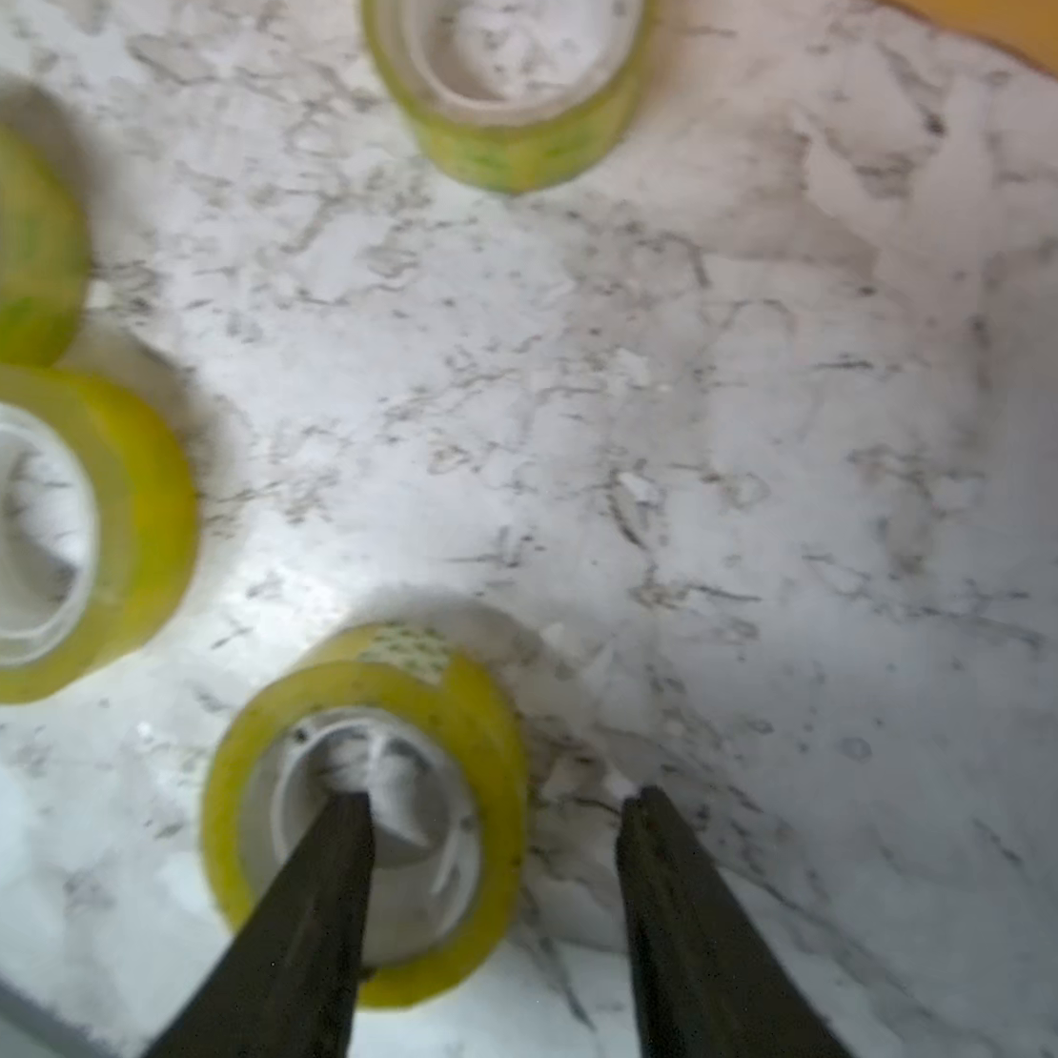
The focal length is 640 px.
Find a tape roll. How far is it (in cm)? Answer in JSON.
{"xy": [389, 719], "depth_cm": 9.2}
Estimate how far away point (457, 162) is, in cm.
9.3
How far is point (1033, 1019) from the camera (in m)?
0.100
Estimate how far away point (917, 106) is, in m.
0.096
